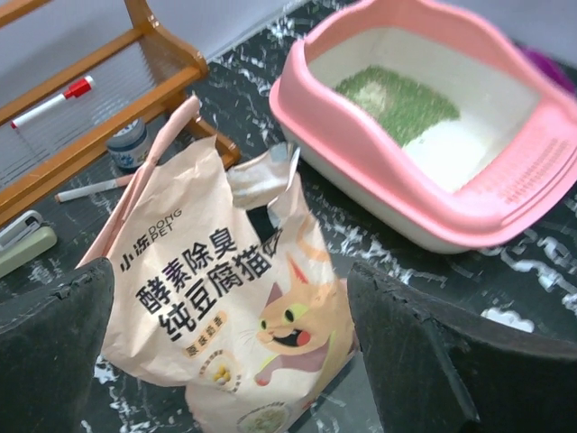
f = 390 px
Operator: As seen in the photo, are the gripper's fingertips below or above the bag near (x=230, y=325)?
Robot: Above.
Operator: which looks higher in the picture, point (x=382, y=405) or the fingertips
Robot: The fingertips.
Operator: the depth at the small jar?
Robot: 54.9 cm.
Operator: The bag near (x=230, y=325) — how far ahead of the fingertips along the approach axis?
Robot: 6.2 cm.
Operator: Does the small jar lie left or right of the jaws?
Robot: Left.
